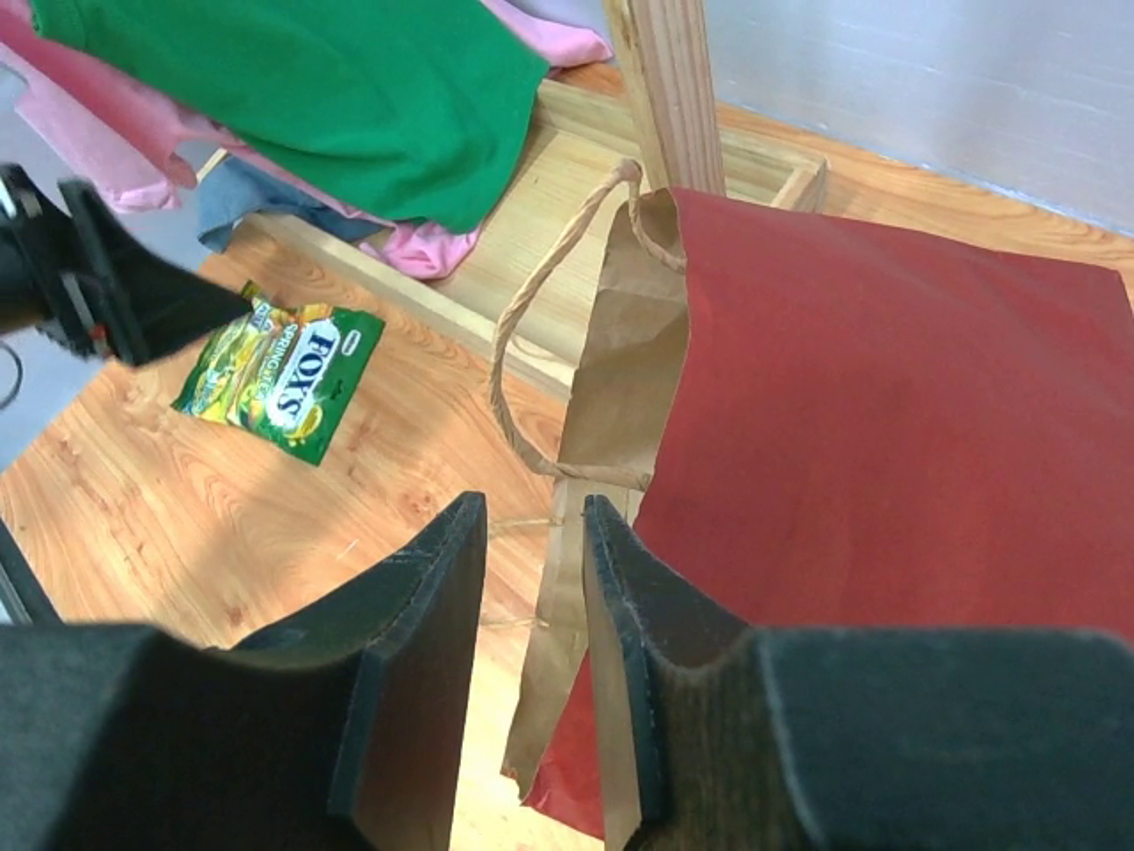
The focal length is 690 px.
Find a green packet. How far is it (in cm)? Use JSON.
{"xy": [277, 373], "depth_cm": 58.8}
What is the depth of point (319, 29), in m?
0.55
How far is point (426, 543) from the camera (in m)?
0.11
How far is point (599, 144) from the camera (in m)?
0.61
